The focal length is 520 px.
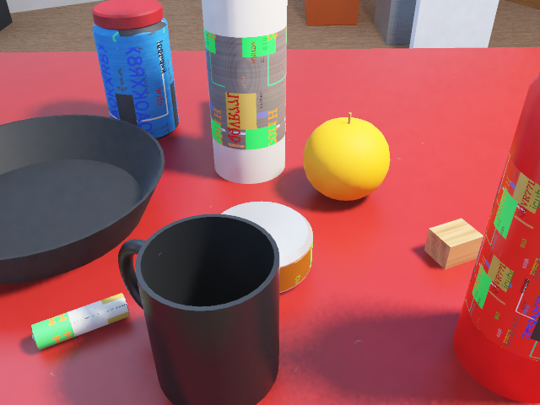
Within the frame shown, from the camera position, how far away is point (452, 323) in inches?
14.91

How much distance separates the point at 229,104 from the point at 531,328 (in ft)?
1.013

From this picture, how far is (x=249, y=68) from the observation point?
0.458 meters

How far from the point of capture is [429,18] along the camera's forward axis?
223.2 cm

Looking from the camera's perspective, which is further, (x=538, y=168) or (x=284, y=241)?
(x=284, y=241)

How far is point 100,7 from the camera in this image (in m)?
0.543

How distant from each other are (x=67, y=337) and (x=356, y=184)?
0.267 meters

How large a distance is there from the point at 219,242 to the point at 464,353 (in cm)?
17.7

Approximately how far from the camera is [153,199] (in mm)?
507

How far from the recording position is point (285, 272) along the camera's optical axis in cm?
38.8

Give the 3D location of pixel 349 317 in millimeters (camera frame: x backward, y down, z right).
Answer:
(-383, 85, 59)

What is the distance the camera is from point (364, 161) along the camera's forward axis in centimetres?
45.7

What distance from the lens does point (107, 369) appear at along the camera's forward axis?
345 mm

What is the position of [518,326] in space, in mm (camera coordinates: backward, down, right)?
(-297, 70, 140)

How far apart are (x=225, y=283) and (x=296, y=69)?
1.637 feet
